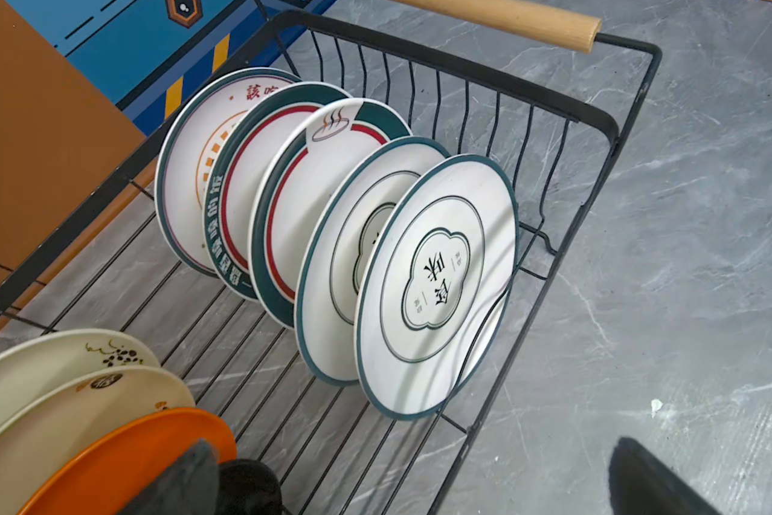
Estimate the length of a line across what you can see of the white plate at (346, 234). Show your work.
True span ≈ 15.4 cm
Edge pixels: (310, 368), (403, 137)
Span in pixels = √((403 - 310)² + (368 - 137)²) = 249 px
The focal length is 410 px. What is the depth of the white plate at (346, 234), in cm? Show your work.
Distance = focal length · true span / span in pixels = 410 · 15.4 / 249 = 25.4 cm
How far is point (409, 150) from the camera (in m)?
0.286
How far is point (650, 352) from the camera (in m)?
0.330
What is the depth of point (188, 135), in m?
0.299
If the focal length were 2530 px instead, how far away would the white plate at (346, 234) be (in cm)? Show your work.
Distance = focal length · true span / span in pixels = 2530 · 15.4 / 249 = 156.5 cm
